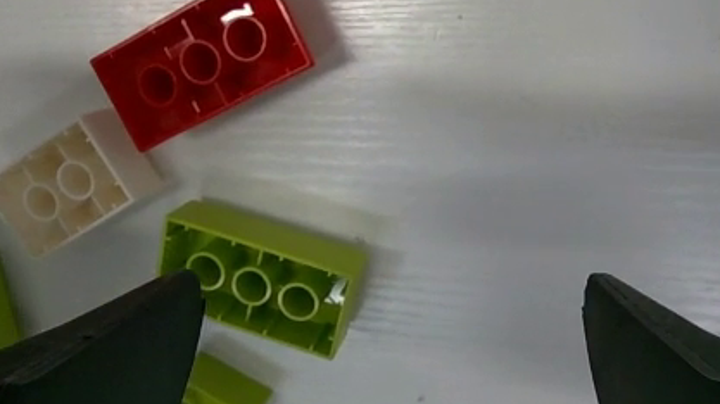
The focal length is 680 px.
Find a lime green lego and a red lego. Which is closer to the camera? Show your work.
Lime green lego: at (280, 282), depth ≈ 21.8 cm
Red lego: at (233, 42), depth ≈ 19.7 cm
Depths: 19.7 < 21.8
Closer to the camera: red lego
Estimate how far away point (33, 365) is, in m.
0.090
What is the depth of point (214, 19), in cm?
19.7
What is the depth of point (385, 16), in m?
0.208
